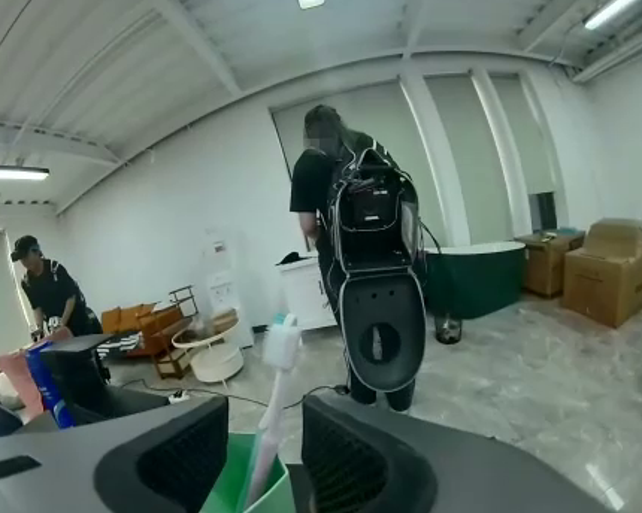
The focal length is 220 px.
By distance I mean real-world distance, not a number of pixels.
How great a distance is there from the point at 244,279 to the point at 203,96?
2.214 m

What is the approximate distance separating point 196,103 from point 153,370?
3122 millimetres

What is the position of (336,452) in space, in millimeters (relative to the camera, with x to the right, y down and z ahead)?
(8, 63, 59)

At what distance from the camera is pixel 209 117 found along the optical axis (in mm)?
2333

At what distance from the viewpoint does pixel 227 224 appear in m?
2.448

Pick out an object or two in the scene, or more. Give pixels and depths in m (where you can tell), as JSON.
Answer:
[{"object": "pale toothbrush", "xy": [273, 398]}, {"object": "backpack", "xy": [362, 245], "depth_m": 0.873}, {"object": "green cup", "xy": [253, 512]}]

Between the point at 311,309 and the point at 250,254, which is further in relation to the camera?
the point at 250,254

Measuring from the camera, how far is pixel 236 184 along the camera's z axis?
7.951 ft

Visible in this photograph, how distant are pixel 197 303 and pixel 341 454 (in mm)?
2936

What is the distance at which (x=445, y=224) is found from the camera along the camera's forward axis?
245.6 centimetres

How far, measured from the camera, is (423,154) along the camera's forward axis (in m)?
2.470

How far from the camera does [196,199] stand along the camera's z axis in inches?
95.52

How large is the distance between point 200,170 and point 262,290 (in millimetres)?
1624

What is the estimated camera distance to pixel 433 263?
1.819 metres

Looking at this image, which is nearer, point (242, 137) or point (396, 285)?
point (396, 285)

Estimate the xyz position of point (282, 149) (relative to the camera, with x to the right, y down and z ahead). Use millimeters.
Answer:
(-395, -1235, 2494)

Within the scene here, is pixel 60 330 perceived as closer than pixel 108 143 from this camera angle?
Yes

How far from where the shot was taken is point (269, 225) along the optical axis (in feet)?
8.055
